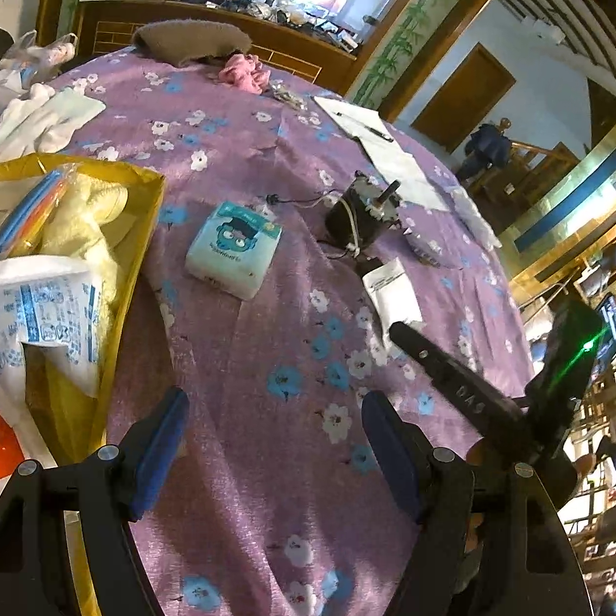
white pouch position in the image: [393, 294]
pale yellow towel (x, y): [91, 216]
depth reading for the teal tissue pack: 0.20 m
